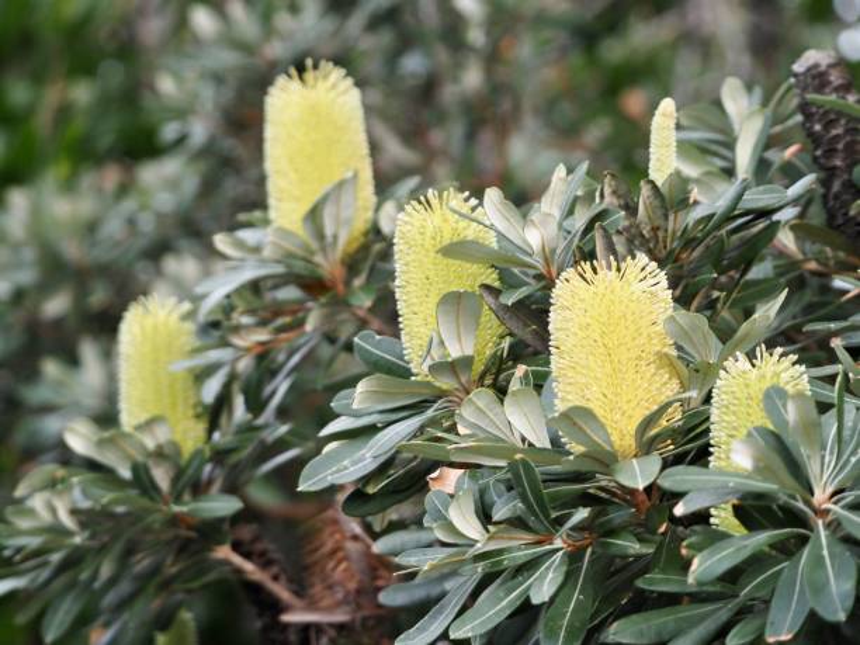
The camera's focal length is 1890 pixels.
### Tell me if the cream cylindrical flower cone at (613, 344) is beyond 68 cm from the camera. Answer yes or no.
yes

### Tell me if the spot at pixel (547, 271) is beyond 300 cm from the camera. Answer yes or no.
no

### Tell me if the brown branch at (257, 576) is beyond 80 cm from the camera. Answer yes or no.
yes

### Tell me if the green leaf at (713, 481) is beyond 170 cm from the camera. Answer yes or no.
no

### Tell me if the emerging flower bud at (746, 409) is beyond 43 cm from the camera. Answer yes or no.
yes

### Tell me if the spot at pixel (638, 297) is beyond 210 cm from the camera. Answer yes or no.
no

